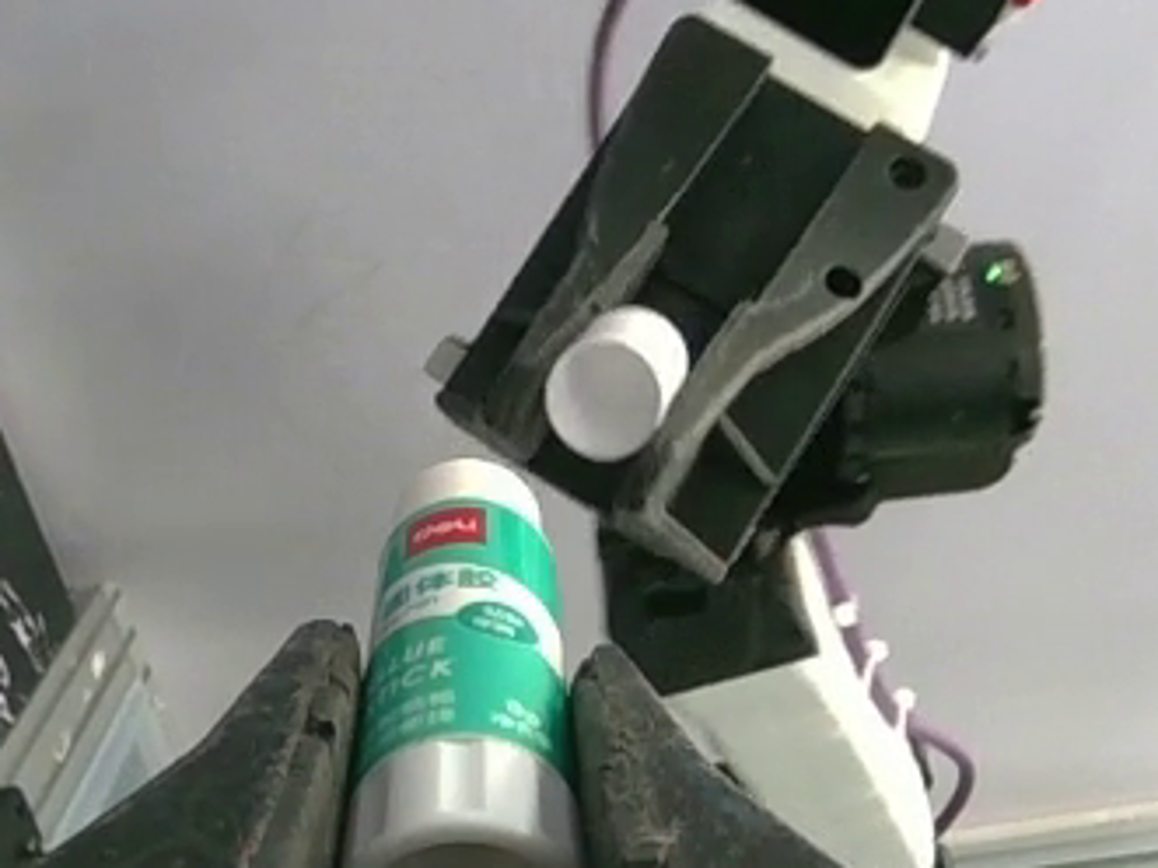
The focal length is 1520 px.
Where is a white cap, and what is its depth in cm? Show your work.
Pixel: (620, 372)
Edges: (575, 341), (657, 422)
Span in the image = √((657 - 575)² + (422 - 341)²) = 115 px
Actual span ≈ 1.9 cm
Depth = focal length · actual span / span in the image = 1520 · 1.9 / 115 = 25.1 cm
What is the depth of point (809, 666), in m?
0.487
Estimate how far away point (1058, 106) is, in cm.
76.2
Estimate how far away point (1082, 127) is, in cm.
76.6
